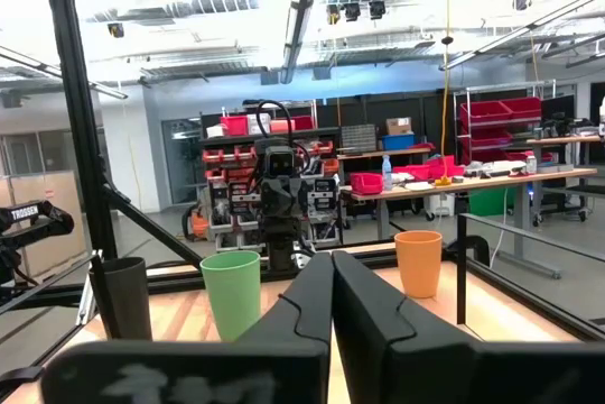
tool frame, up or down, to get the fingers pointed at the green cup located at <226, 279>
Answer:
down
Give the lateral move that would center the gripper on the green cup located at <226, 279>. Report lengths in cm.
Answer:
10.1 centimetres to the left
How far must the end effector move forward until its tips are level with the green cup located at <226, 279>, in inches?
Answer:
around 12.7 inches
